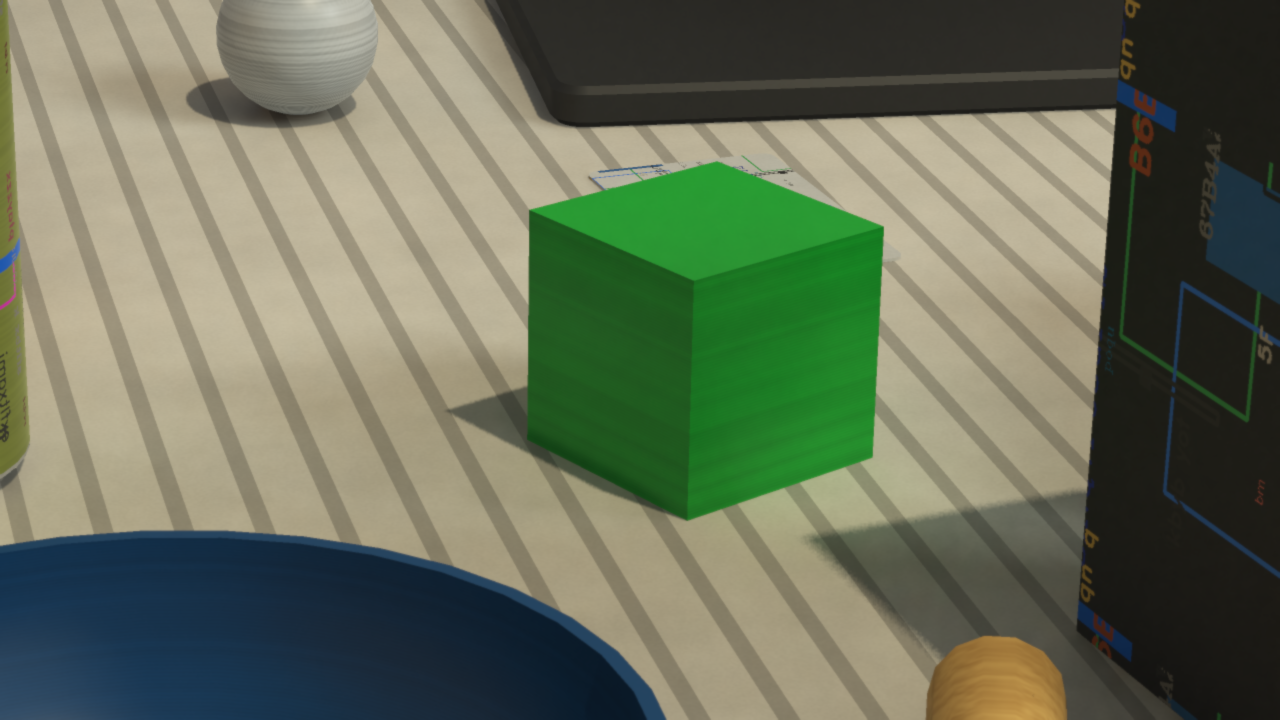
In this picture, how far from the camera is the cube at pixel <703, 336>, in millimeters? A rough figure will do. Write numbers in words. Seven hundred one millimetres
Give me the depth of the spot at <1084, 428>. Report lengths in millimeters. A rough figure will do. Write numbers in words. Seven hundred sixty-five millimetres
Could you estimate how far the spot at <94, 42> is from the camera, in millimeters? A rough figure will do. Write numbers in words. One thousand twenty-two millimetres
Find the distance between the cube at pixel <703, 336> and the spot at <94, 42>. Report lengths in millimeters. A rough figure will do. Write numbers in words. Three hundred seventy-six millimetres
